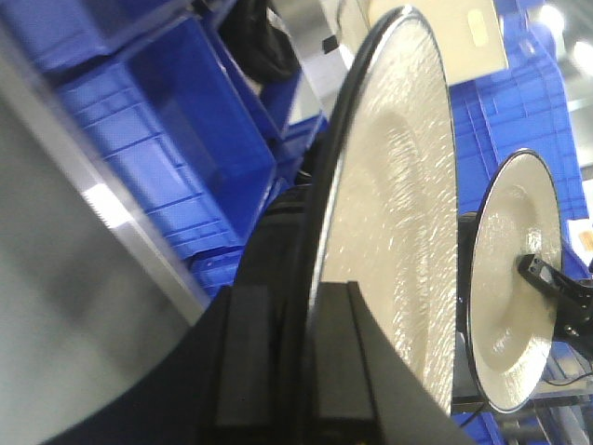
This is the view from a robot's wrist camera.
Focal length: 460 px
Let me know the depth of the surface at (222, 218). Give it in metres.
about 0.883 m
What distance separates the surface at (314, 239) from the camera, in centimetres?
about 9.5 cm
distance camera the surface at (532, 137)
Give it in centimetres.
about 104.1 cm
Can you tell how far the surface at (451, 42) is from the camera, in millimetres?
about 911 mm
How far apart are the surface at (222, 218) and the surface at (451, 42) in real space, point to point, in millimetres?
about 574 mm
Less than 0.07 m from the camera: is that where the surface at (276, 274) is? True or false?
false
